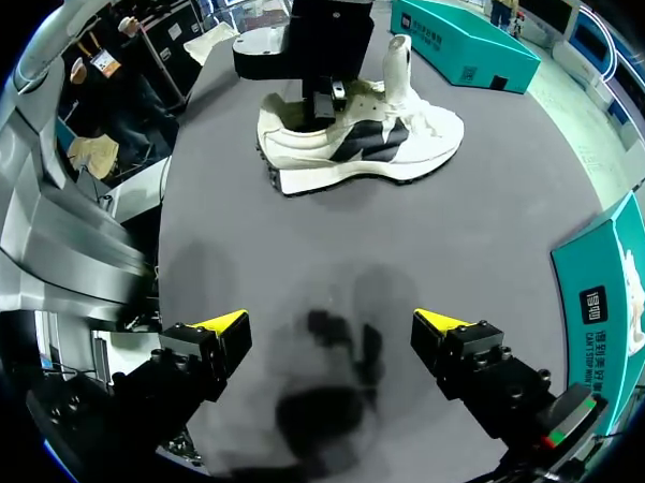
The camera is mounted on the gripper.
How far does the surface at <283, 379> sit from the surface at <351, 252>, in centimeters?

17.3 centimeters.

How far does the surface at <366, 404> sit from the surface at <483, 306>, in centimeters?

18.6 centimeters.

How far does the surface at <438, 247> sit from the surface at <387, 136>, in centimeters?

14.8 centimeters.

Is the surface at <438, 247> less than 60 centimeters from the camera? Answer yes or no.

Yes.

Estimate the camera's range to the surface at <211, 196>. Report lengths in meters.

0.318 meters.

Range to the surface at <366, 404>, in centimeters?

20.9 centimeters.

